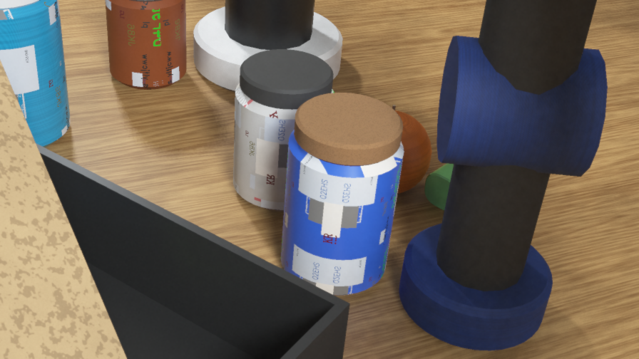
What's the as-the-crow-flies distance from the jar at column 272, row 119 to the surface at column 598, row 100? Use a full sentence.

A string stretched from the jar at column 272, row 119 to the surface at column 598, row 100 would measure 8.9 inches.

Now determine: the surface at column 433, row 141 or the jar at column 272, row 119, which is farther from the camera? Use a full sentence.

Comparing how far the surface at column 433, row 141 and the jar at column 272, row 119 are from the camera, the farther is the surface at column 433, row 141.

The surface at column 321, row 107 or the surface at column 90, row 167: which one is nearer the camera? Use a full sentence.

The surface at column 321, row 107 and the surface at column 90, row 167 differ in depth, and the closer of them is the surface at column 321, row 107.

